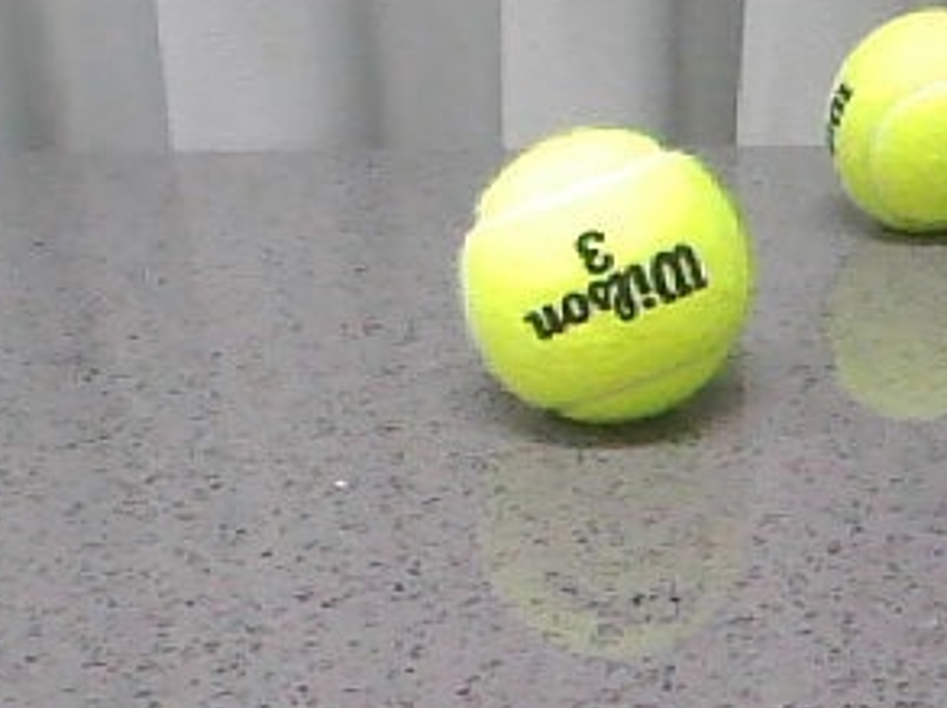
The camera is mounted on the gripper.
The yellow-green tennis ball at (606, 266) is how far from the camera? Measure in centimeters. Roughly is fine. 36 centimeters
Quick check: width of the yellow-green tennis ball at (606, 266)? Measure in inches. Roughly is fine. 3 inches
